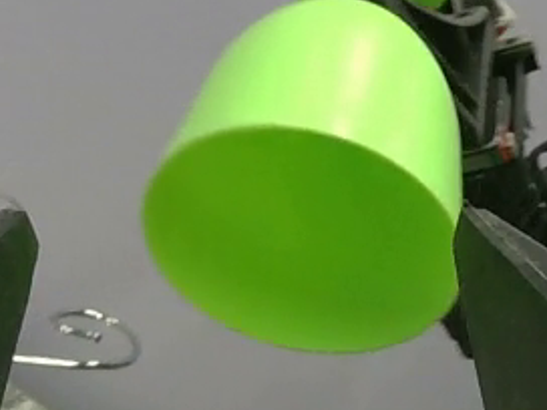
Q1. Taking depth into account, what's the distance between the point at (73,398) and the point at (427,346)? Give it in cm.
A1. 39.1

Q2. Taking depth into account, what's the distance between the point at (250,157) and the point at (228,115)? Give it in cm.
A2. 1.2

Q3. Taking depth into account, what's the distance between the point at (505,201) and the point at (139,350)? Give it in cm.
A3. 58.0

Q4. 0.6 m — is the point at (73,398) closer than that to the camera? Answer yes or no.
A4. no

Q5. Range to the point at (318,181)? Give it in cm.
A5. 18.5

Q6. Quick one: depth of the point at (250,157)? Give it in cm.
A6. 18.4

